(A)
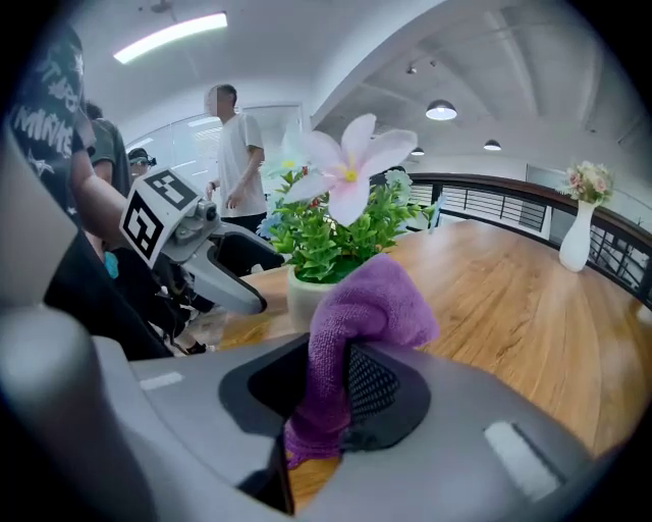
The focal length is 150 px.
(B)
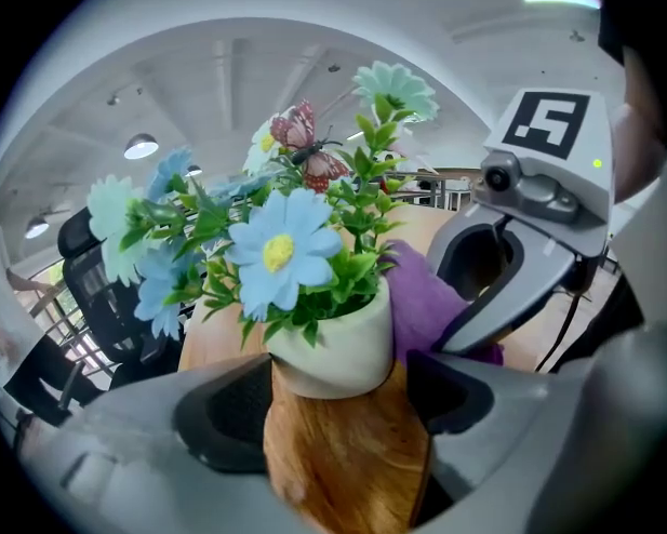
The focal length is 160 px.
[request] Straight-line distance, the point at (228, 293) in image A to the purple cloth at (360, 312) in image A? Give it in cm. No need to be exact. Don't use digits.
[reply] Thirteen centimetres.
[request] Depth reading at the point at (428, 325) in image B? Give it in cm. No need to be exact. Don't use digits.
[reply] Eight centimetres.
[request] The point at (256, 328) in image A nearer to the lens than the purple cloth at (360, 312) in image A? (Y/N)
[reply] N.
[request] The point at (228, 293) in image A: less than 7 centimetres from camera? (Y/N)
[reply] N.
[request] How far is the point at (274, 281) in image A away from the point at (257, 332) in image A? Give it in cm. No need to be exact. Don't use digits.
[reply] Twelve centimetres.
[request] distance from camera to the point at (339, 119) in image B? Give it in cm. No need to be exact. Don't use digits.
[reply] Four hundred thirty-five centimetres.
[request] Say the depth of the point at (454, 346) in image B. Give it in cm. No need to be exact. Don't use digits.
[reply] Seven centimetres.
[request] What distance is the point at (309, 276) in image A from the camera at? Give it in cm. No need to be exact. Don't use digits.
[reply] Sixteen centimetres.
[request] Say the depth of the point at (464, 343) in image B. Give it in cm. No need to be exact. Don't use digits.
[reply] Seven centimetres.
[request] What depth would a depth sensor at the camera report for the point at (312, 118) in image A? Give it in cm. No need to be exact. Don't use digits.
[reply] Two hundred nine centimetres.
